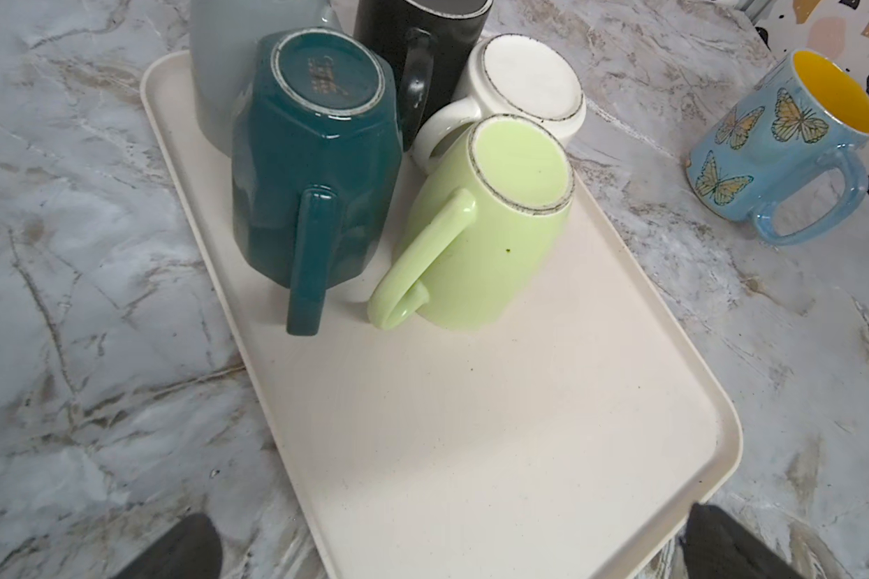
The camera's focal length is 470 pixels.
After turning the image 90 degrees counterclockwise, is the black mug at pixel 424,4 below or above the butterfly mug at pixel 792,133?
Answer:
Below
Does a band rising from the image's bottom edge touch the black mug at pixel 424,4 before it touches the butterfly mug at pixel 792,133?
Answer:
No
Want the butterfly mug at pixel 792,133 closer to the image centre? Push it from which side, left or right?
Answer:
Right
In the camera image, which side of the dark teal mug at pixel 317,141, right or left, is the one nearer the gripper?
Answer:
Right
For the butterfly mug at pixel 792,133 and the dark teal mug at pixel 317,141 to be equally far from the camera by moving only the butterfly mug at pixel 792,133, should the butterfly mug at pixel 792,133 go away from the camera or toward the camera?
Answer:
Toward the camera
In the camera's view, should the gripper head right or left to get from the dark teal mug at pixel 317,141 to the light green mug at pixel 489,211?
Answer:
Right
